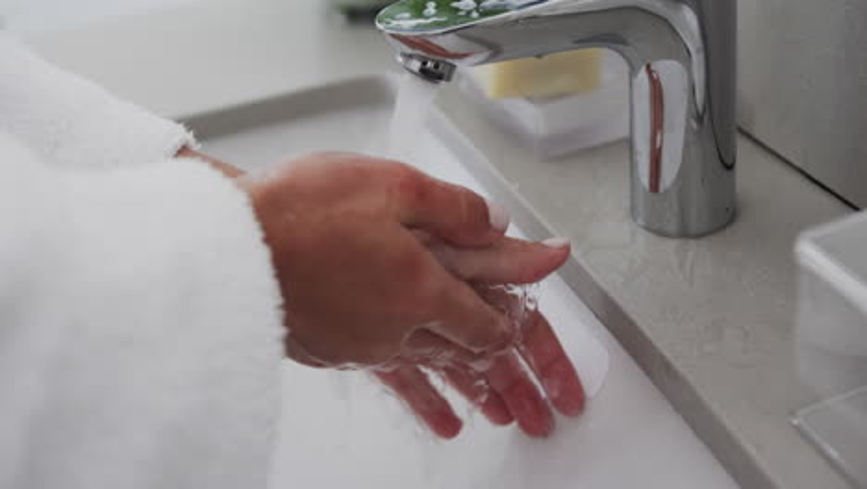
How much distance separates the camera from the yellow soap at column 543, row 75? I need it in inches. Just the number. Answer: 42.5
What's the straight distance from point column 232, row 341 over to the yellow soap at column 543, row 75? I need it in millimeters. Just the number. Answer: 401
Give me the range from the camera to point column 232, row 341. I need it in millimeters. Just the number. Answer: 753
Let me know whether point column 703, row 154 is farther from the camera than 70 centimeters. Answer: yes
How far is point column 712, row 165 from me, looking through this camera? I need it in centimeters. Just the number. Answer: 96.7
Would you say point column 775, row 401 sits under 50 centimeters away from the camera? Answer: no
